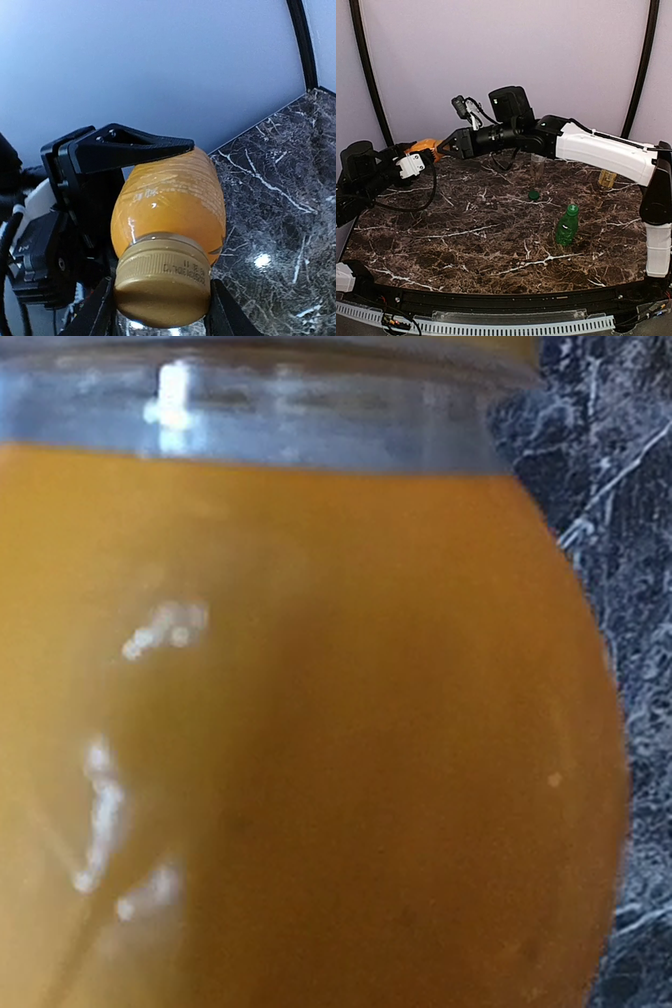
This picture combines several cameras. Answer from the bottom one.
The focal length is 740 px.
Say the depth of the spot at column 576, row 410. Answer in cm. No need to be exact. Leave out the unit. 45
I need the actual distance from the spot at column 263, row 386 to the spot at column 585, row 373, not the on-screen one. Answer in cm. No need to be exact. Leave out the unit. 47
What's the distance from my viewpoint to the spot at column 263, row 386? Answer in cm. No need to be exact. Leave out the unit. 5
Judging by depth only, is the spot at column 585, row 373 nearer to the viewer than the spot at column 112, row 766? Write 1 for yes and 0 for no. 0
